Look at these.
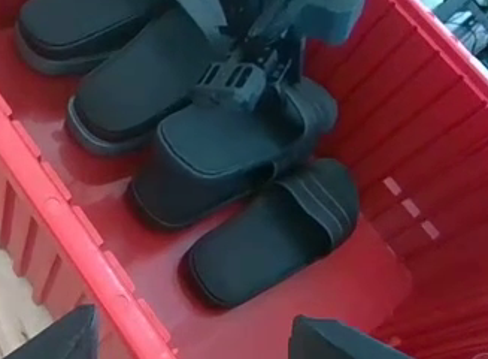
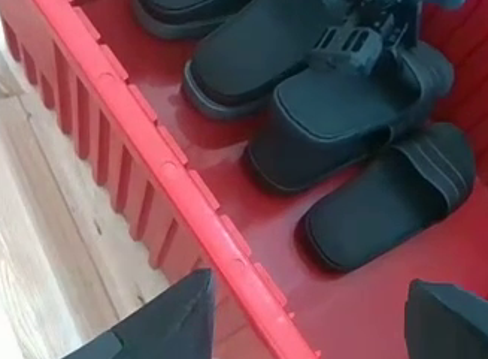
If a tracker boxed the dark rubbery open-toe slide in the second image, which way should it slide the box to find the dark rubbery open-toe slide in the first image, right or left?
left
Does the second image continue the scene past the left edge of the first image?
yes
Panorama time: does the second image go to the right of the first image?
no
